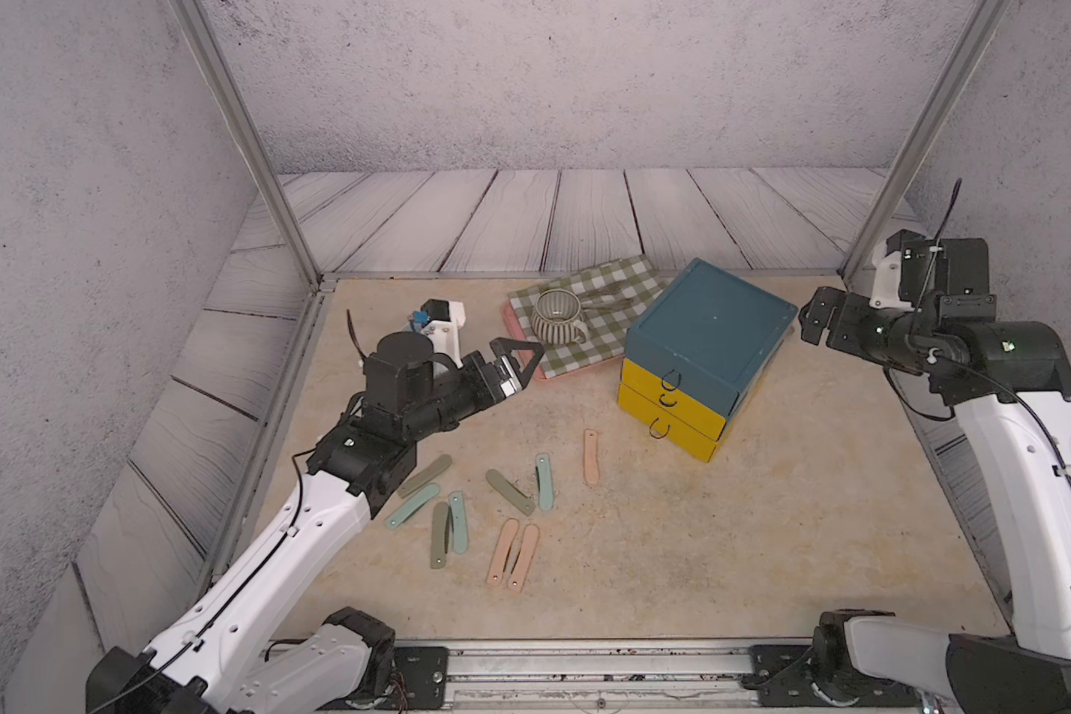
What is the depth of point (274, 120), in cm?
99.5
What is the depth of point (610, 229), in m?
1.193
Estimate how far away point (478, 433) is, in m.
0.992
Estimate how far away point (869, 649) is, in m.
0.611
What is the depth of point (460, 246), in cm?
121.9
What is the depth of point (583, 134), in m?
1.029
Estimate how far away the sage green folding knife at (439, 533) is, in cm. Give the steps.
Actual size ≈ 10.0 cm
Edges: (436, 567), (442, 499)
Size in the image = √((442 − 436)² + (567 − 499)²) = 68 px
Focal length ≈ 570 px
Distance from the camera = focal length × actual size / size in the image = 570 × 10.0 / 68 = 83.8 cm
